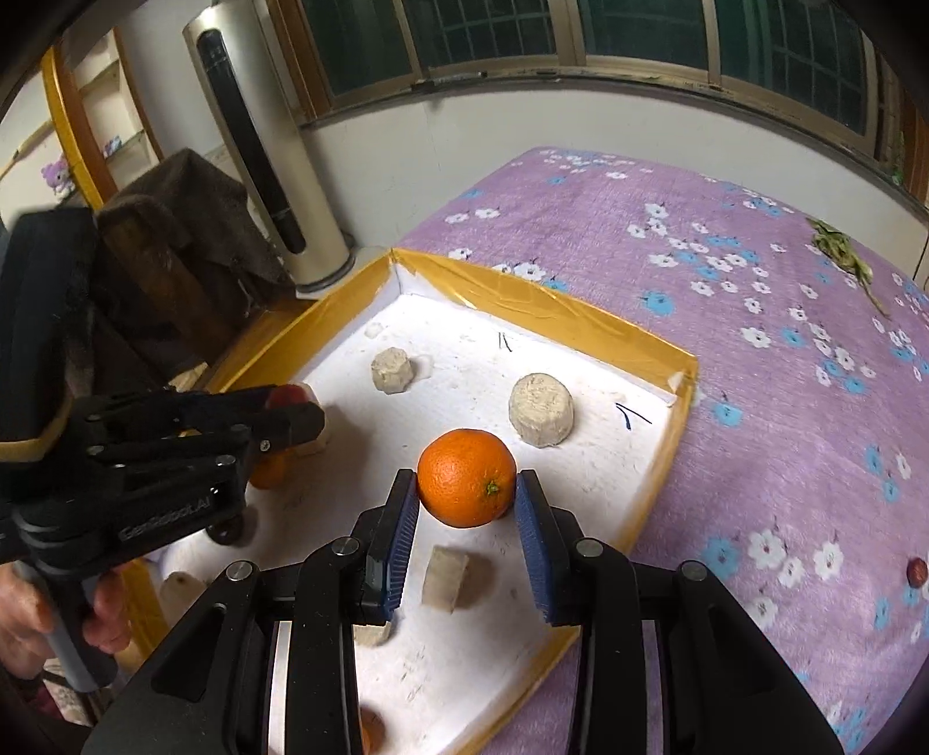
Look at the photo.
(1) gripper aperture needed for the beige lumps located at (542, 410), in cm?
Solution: 3.2 centimetres
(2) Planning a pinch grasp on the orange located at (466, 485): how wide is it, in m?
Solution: 0.032 metres
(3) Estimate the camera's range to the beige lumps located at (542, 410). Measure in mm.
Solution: 167 millimetres
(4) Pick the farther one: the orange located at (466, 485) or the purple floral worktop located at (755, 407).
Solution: the purple floral worktop
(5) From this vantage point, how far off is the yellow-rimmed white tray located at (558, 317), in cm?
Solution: 20.6 centimetres
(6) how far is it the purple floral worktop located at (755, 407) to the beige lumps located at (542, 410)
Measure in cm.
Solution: 14.7 centimetres
